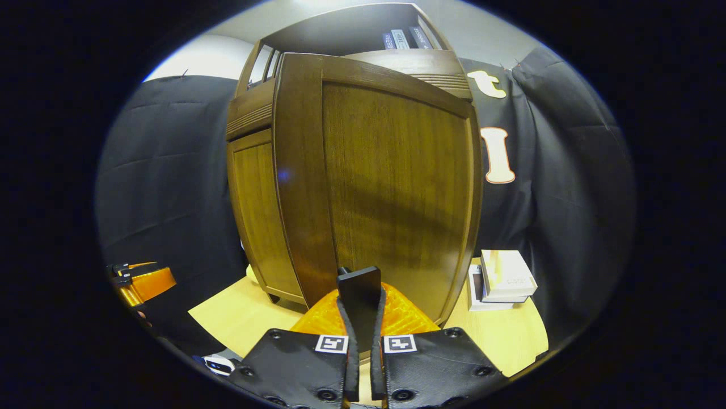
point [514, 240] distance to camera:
0.640 metres
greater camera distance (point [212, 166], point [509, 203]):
point [212, 166]
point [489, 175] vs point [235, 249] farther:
point [235, 249]
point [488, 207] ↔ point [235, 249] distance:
1.397 metres
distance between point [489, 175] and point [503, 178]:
0.071 metres
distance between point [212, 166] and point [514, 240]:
1.788 metres
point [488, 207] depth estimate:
0.649 metres
